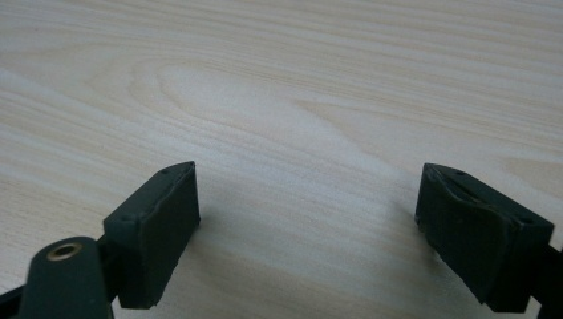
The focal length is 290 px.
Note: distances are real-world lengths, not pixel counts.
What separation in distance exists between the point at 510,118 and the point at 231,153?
0.122 meters

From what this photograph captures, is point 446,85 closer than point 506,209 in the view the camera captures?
No

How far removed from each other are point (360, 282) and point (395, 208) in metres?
0.030

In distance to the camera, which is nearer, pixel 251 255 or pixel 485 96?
pixel 251 255

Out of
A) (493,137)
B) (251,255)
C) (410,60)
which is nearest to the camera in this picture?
(251,255)

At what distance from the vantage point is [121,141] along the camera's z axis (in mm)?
122

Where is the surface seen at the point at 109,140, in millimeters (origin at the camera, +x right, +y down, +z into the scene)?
(-73, -8, 123)

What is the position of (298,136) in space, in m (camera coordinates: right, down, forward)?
(0.007, -0.010, 0.122)

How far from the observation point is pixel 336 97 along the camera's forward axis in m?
0.132

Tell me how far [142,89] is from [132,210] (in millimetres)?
94

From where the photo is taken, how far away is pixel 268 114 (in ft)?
0.420

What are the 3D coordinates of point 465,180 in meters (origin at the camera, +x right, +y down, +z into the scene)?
(0.049, 0.006, 0.076)

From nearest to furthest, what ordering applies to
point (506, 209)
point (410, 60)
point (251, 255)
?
point (506, 209) < point (251, 255) < point (410, 60)

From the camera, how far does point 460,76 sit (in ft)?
0.451

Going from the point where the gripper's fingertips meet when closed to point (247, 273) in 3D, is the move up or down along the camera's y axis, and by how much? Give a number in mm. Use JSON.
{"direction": "down", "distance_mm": 31}

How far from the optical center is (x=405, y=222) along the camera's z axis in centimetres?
10.3

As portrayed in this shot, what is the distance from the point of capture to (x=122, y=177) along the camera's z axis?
0.114 m

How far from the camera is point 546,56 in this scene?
0.143m

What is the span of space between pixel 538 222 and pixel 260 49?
13.0 centimetres

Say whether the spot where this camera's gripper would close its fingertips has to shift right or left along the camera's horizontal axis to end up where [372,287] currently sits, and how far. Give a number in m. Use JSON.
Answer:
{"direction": "right", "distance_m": 0.021}

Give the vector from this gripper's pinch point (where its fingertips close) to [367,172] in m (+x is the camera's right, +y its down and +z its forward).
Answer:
(0.025, -0.001, 0.001)

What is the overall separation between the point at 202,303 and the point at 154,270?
0.120 feet

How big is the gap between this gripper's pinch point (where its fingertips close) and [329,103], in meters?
0.039

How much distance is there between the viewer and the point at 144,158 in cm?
11.8

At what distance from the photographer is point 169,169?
0.081 meters

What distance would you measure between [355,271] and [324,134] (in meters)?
0.055

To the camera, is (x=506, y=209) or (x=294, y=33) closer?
(x=506, y=209)
